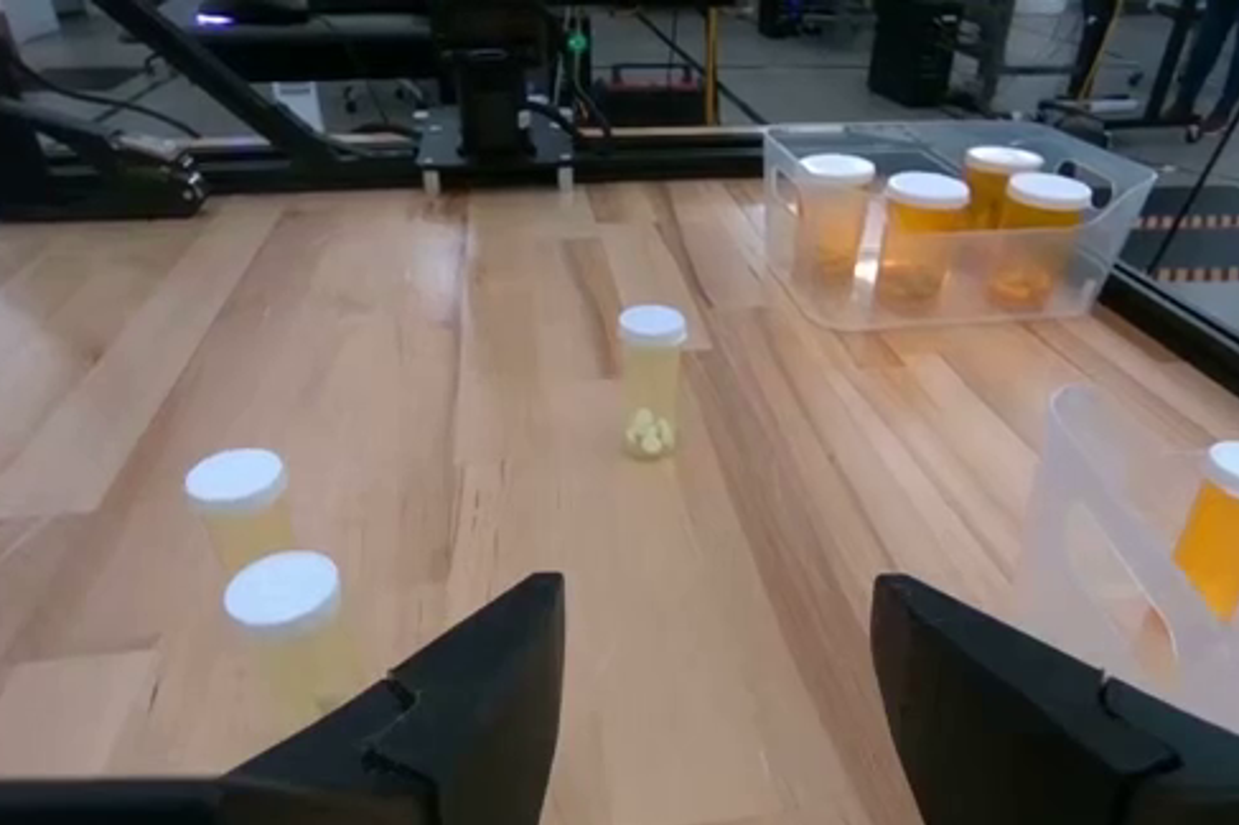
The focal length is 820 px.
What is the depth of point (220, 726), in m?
0.24
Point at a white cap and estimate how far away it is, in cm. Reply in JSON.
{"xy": [235, 482], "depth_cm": 24.0}
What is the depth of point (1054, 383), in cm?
42.7
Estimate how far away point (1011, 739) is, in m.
0.07
